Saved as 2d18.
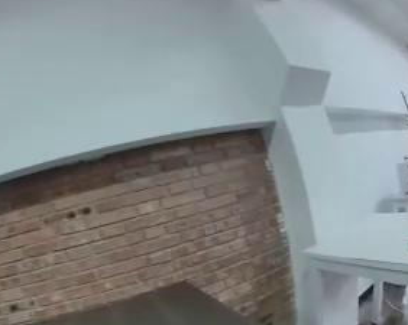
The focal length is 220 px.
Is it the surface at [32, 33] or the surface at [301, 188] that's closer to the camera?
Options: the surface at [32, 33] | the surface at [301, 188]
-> the surface at [32, 33]
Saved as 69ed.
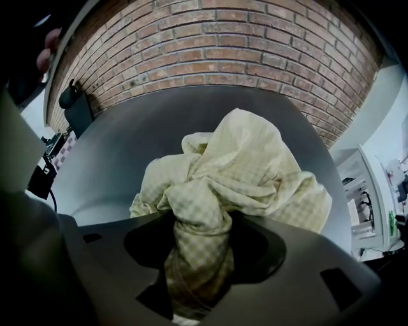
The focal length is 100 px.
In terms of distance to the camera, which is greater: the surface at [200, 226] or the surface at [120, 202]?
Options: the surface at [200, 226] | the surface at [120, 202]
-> the surface at [120, 202]
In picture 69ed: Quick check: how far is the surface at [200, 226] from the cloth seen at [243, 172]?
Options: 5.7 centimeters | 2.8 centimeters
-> 5.7 centimeters
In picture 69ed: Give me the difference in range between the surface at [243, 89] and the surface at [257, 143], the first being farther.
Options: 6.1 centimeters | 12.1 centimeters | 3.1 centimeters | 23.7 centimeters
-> 23.7 centimeters
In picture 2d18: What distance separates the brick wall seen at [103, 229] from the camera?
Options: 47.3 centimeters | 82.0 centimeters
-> 82.0 centimeters
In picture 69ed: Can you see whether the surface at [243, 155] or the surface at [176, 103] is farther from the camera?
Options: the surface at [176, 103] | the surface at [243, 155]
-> the surface at [176, 103]
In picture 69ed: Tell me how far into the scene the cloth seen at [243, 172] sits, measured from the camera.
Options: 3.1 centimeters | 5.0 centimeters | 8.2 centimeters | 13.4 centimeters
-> 8.2 centimeters
